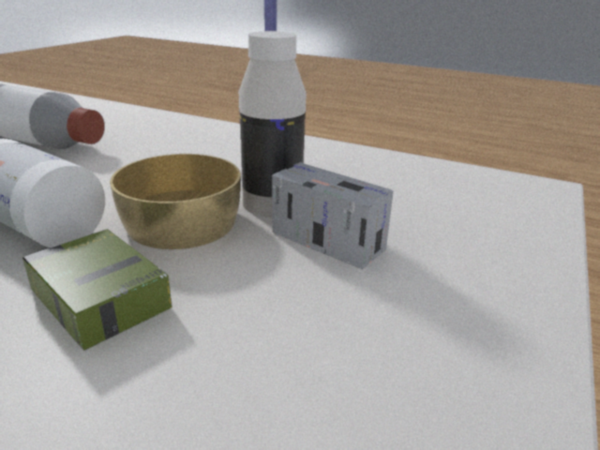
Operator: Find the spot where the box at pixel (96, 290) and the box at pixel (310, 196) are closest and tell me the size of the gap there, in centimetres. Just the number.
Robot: 8.8
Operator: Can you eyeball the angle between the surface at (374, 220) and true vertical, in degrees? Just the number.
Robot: 0
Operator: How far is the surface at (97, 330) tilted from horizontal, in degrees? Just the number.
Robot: 90
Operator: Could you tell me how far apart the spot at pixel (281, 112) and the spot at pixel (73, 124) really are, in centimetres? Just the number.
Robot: 20.8
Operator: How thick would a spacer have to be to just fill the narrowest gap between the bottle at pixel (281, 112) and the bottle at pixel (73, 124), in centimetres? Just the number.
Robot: 16.1
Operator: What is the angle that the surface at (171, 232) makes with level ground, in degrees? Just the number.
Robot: 80
